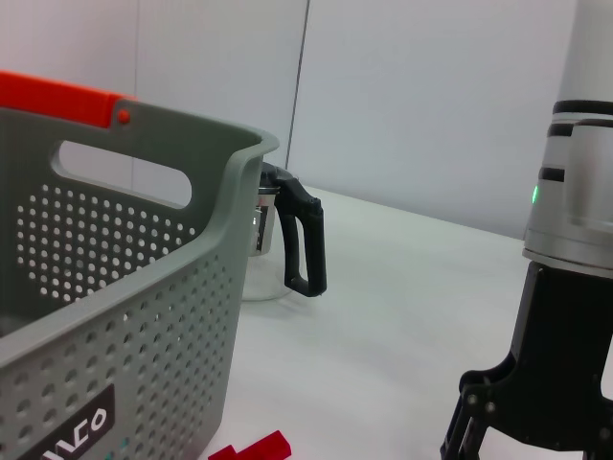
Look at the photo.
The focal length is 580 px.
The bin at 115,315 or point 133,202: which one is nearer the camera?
the bin at 115,315
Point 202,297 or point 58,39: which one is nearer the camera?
point 202,297
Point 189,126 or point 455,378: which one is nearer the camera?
point 189,126
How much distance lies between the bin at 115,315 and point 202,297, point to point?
7.2 cm
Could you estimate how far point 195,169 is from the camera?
36.8 cm
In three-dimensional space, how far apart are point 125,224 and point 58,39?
20.2 cm
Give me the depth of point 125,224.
40.2 cm
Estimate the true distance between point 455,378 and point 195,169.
27.8 cm
